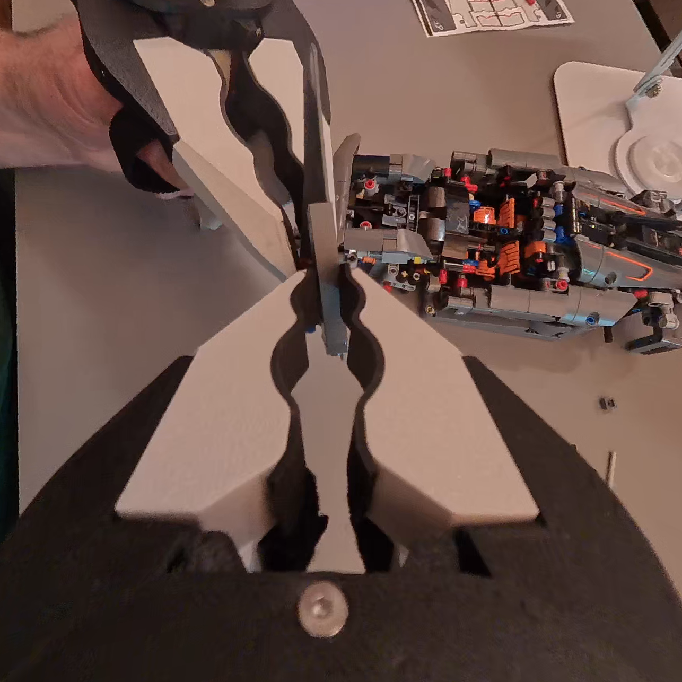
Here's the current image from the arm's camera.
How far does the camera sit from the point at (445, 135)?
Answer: Approximately 35 cm.
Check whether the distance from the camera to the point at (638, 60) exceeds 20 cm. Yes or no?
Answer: Yes.
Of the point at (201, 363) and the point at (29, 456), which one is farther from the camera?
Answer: The point at (29, 456) is deeper.
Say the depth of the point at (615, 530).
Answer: About 6 cm.
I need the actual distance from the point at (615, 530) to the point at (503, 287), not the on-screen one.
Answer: Looks like 22 cm.
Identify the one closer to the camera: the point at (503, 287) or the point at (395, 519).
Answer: The point at (395, 519) is in front.
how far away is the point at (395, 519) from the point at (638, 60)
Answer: Roughly 53 cm.
